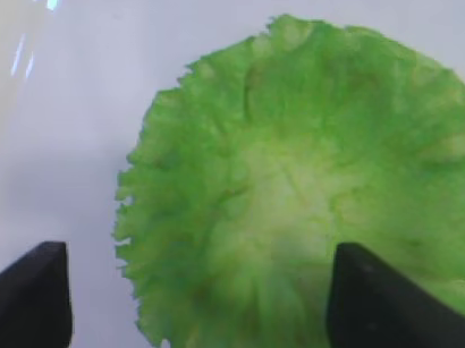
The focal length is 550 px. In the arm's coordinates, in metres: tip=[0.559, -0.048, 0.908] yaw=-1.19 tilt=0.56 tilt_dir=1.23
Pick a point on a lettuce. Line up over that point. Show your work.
Lettuce: at (312, 198)
Spot straight below the gripper: (268, 249)
Error right in the picture ~ 0.013 m
Error up in the picture ~ 0.016 m
Picture right, in the arm's axes = (cos(yaw), sin(yaw)) = (cos(-1.19), sin(-1.19)) = (0.372, -0.928)
Picture up, in the arm's axes = (-sin(yaw), cos(yaw)) = (0.928, 0.372)
Move = error right * picture right + error up * picture up = 0.013 * (0.372, -0.928) + 0.016 * (0.928, 0.372) = (0.020, -0.006) m
Goal = tip + move = (0.559, -0.048) + (0.020, -0.006) = (0.579, -0.054) m
Length of the move = sqrt(0.020**2 + (-0.006)**2) = 0.021 m
Lined up before moving (within 0.02 m)? 0.021 >= 0.02, so no
